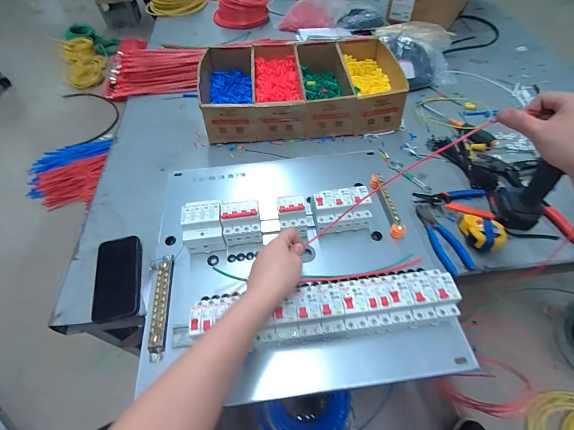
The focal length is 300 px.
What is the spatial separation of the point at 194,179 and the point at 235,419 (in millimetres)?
623

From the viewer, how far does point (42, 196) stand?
1314mm

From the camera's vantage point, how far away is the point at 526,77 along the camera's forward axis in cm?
101.1

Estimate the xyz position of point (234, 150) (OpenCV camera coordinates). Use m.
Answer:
(-0.141, -0.173, 0.814)

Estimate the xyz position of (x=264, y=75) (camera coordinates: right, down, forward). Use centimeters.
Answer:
(-6.9, -41.7, 90.1)

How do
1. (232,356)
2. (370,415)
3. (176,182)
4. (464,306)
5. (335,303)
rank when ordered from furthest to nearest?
(464,306) > (370,415) > (176,182) > (335,303) > (232,356)

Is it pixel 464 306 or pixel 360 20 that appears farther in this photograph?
pixel 360 20

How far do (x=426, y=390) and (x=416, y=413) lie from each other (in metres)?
0.068

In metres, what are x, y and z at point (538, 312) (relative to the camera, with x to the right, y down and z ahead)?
(0.857, 0.332, 1.029)

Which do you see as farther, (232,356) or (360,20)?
(360,20)

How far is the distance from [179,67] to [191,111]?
0.281 metres

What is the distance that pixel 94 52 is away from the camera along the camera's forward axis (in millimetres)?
2123

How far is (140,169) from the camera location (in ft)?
2.534

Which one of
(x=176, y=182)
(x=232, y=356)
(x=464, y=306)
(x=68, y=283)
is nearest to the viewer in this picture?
(x=232, y=356)

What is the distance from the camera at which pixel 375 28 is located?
1.219m

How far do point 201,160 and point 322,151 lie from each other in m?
0.319

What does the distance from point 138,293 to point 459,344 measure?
1.851ft

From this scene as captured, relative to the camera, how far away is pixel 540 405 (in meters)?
0.843

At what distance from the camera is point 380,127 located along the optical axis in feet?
2.714

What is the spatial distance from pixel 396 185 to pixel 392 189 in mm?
19

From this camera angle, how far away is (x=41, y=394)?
1016 mm

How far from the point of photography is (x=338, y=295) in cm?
46.8

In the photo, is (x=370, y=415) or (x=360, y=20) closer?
(x=370, y=415)
